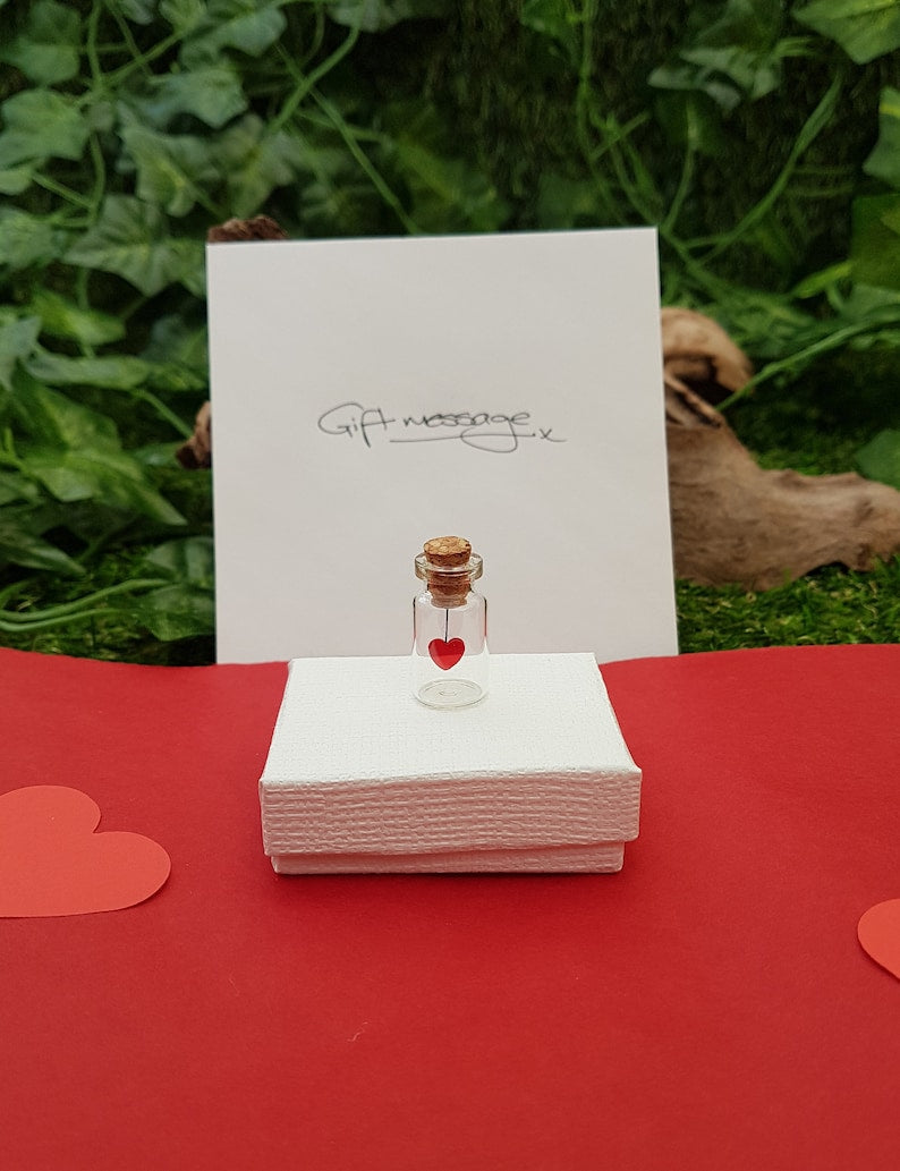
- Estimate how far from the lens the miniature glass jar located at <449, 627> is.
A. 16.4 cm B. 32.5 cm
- B
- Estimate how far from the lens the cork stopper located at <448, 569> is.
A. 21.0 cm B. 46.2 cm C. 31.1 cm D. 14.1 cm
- C
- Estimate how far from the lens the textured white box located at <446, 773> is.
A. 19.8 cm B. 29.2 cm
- B
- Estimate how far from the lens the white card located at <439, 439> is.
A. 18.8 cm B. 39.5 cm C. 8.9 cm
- B
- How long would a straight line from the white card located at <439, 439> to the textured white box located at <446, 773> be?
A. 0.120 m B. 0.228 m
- A
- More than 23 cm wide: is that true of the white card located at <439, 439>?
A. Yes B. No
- B
